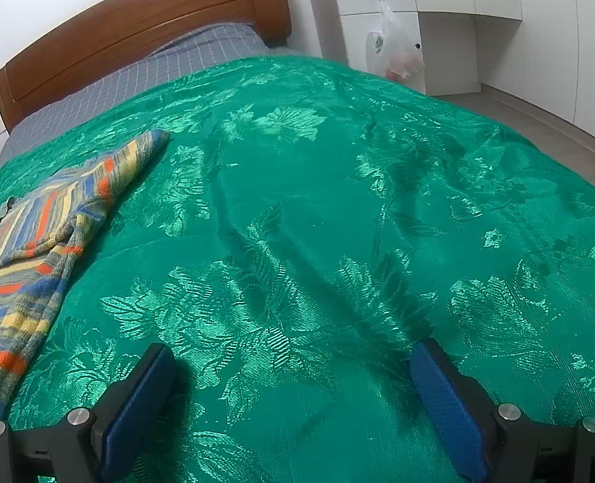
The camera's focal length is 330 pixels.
Taking depth into account, what's the distance between the spot at pixel (56, 372) and the spot at pixel (497, 306) in millimetres? A rough figure will do. Return JSON.

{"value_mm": 174}

Estimate the distance between the camera and the spot at pixel (428, 364). [millimetres] A rough figure will do. Return JSON.

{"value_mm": 84}

So how far is the spot at pixel (239, 320) from the spot at pixel (442, 423) in millimetres? A rough figure will do. Return JSON.

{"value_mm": 78}

